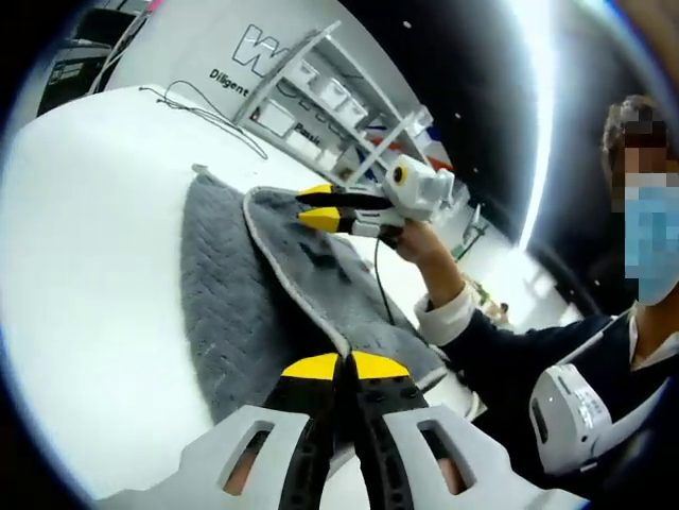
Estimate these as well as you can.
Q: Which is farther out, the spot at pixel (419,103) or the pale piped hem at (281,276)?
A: the spot at pixel (419,103)
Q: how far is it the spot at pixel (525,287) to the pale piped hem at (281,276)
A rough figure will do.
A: 21 feet
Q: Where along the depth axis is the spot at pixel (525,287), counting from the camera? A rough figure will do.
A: 14 feet
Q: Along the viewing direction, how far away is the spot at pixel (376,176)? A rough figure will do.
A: 12 feet
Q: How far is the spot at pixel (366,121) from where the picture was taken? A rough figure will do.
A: 9 feet
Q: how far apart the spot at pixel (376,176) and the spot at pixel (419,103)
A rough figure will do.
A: 5 feet
